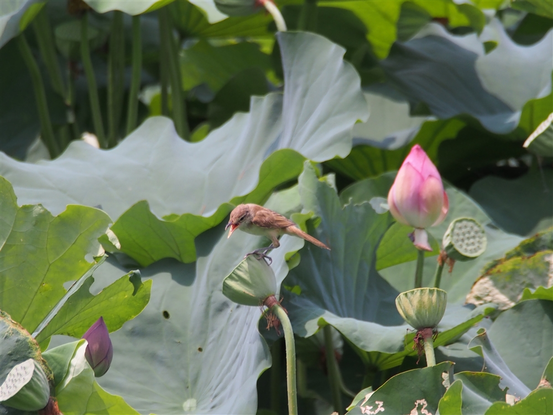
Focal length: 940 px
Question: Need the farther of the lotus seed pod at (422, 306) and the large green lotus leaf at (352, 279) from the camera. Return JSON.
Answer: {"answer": "large green lotus leaf"}

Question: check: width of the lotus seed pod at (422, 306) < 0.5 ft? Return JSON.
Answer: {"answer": true}

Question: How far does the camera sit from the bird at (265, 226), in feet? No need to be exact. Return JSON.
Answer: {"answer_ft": 5}

